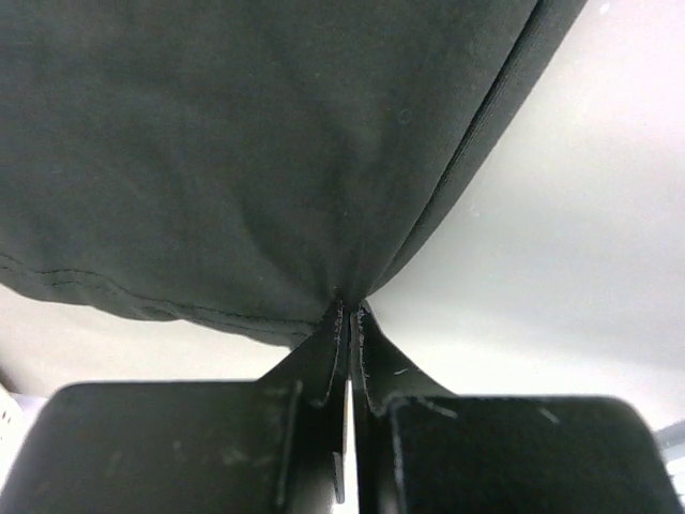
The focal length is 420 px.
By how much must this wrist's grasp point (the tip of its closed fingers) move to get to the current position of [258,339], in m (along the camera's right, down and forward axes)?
(-0.037, 0.014, 0.021)

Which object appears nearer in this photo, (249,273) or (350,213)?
(350,213)

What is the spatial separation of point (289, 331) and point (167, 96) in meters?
0.094

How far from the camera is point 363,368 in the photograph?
0.283ft

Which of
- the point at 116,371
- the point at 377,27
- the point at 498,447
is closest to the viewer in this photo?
the point at 498,447

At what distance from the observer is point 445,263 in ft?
0.427

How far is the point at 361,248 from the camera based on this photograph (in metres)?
0.125

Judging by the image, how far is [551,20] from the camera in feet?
0.250

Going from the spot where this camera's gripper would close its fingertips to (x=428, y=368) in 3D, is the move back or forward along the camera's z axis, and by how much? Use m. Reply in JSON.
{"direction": "forward", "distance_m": 0.034}

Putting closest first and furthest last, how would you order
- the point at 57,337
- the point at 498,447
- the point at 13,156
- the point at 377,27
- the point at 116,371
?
the point at 498,447 < the point at 377,27 < the point at 13,156 < the point at 57,337 < the point at 116,371

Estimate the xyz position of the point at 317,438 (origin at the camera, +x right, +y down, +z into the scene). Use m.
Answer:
(-0.004, 0.021, 0.048)

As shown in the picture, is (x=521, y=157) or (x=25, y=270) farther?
(x=25, y=270)

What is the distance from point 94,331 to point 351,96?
0.556ft

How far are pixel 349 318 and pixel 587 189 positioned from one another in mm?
72

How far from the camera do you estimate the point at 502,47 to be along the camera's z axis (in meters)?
0.081

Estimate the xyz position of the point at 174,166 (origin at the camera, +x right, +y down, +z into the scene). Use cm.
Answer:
(-4.6, -2.4, 11.0)

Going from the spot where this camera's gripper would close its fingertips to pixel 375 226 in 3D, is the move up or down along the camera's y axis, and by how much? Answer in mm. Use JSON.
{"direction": "up", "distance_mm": 28}

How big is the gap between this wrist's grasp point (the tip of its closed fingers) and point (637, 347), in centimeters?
10.7

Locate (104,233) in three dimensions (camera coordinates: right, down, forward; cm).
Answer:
(-7.7, -0.8, 13.2)

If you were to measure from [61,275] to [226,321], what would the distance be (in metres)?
0.059

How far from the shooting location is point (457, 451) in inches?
1.21

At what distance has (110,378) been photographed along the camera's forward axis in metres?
0.235

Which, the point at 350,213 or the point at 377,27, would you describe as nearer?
the point at 377,27

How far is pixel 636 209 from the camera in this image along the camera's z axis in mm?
106

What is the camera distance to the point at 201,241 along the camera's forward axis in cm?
13.2

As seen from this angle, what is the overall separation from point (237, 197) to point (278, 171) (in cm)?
1.6
